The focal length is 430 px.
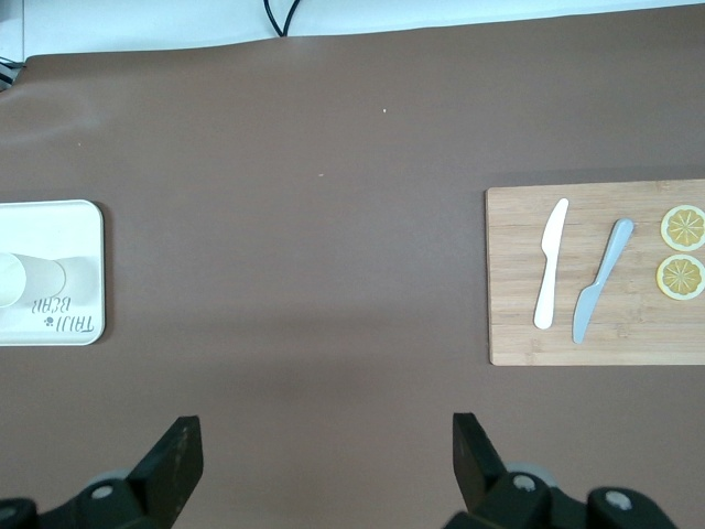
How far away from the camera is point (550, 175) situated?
1.888 feet

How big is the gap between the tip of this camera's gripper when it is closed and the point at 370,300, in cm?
43.8

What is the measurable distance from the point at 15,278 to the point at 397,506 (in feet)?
1.985

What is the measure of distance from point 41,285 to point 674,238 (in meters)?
0.867

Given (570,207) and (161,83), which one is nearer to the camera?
(570,207)

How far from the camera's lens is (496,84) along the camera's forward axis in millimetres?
585

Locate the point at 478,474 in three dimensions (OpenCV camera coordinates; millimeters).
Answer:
(33, 56, 115)

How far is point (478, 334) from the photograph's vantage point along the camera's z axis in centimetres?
58.3

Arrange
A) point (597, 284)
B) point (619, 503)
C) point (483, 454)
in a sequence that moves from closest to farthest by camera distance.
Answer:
point (619, 503), point (483, 454), point (597, 284)

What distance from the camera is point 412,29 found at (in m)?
0.599

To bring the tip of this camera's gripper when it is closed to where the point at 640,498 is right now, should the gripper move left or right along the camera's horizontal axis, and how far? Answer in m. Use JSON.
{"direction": "right", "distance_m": 0.074}

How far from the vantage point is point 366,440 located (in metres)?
0.598

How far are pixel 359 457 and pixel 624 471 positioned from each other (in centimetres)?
35.2

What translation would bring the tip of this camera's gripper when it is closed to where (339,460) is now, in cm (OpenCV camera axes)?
(-1.1, 21.5, 43.8)

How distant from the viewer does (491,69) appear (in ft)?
1.922

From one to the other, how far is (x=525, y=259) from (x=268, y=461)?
45.9 cm

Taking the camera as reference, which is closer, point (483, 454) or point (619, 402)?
point (483, 454)

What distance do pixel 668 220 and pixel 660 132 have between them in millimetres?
119

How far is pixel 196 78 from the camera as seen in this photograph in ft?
2.078

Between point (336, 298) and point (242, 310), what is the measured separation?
13.9cm

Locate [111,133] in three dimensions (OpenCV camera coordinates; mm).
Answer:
(-373, -203, 648)

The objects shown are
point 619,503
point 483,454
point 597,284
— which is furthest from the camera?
point 597,284

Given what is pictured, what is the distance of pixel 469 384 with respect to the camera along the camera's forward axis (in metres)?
0.584

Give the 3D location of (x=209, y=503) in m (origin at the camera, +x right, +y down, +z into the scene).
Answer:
(-0.214, 0.349, 0.622)

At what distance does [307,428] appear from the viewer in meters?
0.608

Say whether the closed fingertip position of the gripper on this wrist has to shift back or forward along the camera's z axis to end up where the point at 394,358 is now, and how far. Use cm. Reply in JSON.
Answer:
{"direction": "forward", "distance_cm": 43.2}

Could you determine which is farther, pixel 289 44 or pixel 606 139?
pixel 289 44
